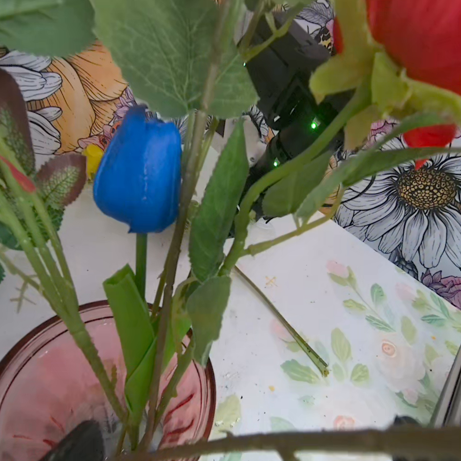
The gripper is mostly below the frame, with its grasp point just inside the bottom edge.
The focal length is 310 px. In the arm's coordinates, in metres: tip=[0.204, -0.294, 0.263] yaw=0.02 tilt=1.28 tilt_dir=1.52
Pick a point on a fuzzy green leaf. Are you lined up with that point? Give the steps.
Fuzzy green leaf: pixel (208, 303)
Going straight down, the gripper lands at: (249, 438)
Error right in the picture ≈ -0.017 m
Error up in the picture ≈ 0.043 m
Picture right, in the arm's axes = (cos(yaw), sin(yaw)) = (cos(0.02), sin(0.02)) = (1.000, 0.020)
Picture up, in the arm's axes = (-sin(yaw), cos(yaw)) = (-0.020, 1.000)
Move = error right × picture right + error up × picture up = -0.017 × (1.000, 0.020) + 0.043 × (-0.020, 1.000) = (-0.018, 0.043) m
Goal = tip + move = (0.204, -0.294) + (-0.018, 0.043) = (0.186, -0.251) m
Distance to move = √((-0.018)² + 0.043²) = 0.047 m
Lined up (within 0.02 m)? 0.047 ≥ 0.02, so no
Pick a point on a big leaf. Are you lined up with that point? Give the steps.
Big leaf: pixel (155, 28)
Going straight down, the gripper lands at: (249, 438)
Error right in the picture ≈ -0.047 m
Error up in the picture ≈ 0.087 m
Picture right, in the arm's axes = (cos(yaw), sin(yaw)) = (cos(0.02), sin(0.02)) = (1.000, 0.020)
Picture up, in the arm's axes = (-sin(yaw), cos(yaw)) = (-0.020, 1.000)
Move = error right × picture right + error up × picture up = -0.047 × (1.000, 0.020) + 0.087 × (-0.020, 1.000) = (-0.049, 0.086) m
Goal = tip + move = (0.204, -0.294) + (-0.049, 0.086) = (0.155, -0.208) m
Distance to move = √((-0.049)² + 0.086²) = 0.099 m
Lined up (within 0.02 m)? 0.099 ≥ 0.02, so no
